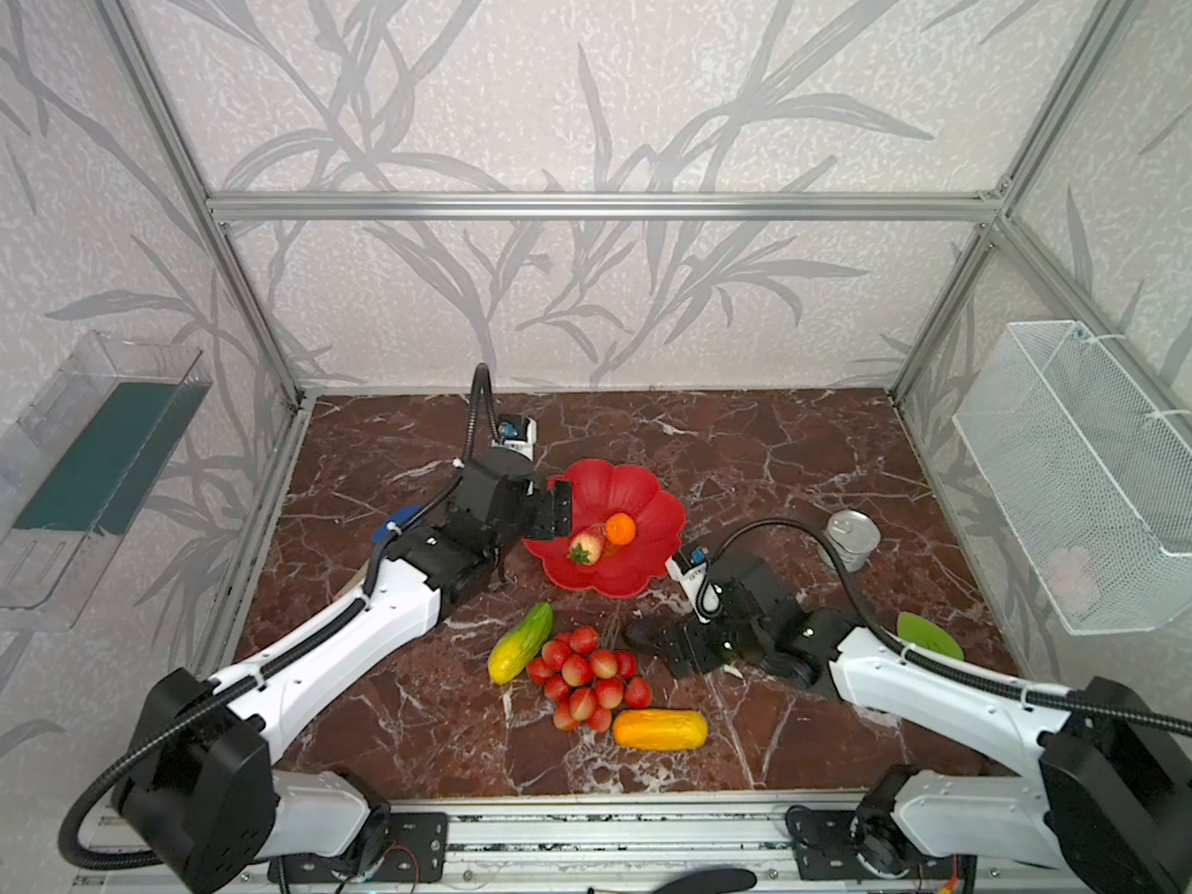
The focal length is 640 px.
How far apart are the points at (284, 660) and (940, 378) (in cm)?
117.1
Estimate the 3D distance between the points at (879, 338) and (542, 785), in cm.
96.6
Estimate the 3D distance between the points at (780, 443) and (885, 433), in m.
0.202
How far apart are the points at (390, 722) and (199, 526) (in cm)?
43.7
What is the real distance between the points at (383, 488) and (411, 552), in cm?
54.2
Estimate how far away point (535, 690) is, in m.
0.876
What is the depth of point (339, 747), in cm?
82.9
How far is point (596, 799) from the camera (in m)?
0.803
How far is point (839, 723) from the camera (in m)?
0.852
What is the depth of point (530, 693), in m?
0.873
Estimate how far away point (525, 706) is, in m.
0.866
